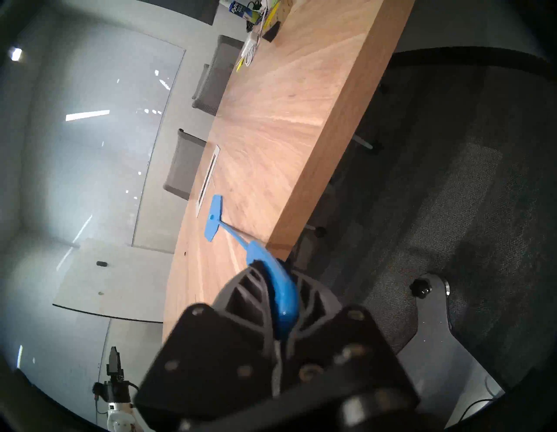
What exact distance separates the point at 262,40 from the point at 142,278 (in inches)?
113.31

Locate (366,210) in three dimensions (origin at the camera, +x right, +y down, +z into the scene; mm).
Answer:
(444, -3, 1018)

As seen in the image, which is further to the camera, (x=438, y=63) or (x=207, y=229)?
(x=438, y=63)

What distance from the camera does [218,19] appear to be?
4.450 ft

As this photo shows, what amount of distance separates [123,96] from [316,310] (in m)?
3.191

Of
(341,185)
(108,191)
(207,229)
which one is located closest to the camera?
(207,229)

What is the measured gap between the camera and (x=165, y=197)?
2922mm

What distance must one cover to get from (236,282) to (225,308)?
1.9cm

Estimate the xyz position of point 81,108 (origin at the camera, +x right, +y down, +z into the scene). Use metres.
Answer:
(-2.385, -1.252, 2.110)

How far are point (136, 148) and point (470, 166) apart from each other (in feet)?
10.475

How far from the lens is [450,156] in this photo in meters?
0.717

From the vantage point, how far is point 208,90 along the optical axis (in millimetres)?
1153

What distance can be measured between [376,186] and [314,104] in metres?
0.911

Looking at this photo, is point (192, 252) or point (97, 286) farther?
point (97, 286)

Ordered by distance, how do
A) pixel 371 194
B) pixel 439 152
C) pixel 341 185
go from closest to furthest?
1. pixel 439 152
2. pixel 371 194
3. pixel 341 185

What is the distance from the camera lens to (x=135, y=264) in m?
2.636

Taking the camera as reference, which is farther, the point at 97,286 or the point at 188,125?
the point at 188,125

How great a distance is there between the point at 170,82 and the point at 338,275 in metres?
2.802

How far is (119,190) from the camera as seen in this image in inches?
105.52

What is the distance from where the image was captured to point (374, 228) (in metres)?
0.952

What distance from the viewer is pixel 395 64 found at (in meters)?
1.030

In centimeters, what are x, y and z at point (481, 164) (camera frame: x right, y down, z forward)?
(71.1, -16.0, 60.8)

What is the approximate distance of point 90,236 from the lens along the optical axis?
2.763 meters
